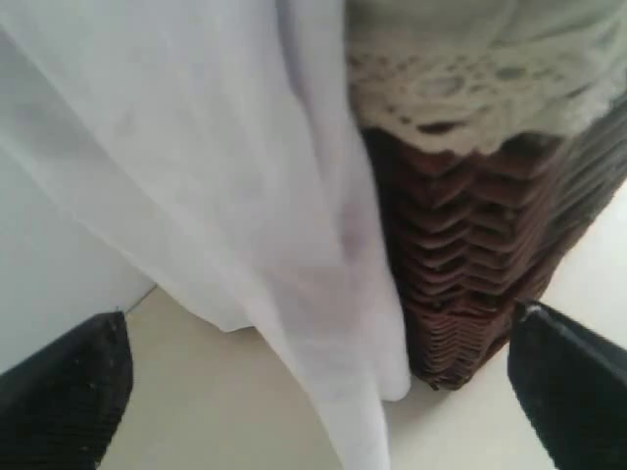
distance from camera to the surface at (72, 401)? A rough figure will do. 4 inches.
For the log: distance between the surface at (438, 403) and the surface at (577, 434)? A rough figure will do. 11 inches.
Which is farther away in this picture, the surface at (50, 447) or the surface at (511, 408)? The surface at (511, 408).
